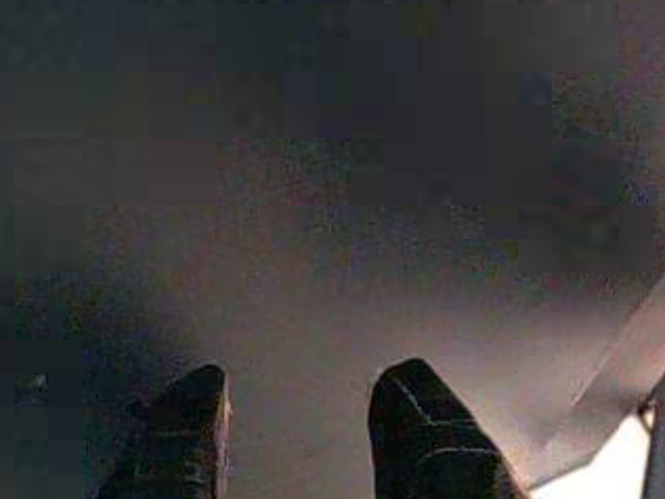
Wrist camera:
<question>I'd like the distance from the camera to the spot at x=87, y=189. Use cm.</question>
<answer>25.3 cm</answer>
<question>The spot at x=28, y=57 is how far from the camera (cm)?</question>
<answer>21.0 cm</answer>
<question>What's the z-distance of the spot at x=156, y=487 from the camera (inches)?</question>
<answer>2.9 in</answer>
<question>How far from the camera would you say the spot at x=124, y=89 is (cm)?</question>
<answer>23.5 cm</answer>
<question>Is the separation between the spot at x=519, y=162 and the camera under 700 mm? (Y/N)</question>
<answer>Y</answer>
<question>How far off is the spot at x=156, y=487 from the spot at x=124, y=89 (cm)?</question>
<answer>17.8 cm</answer>
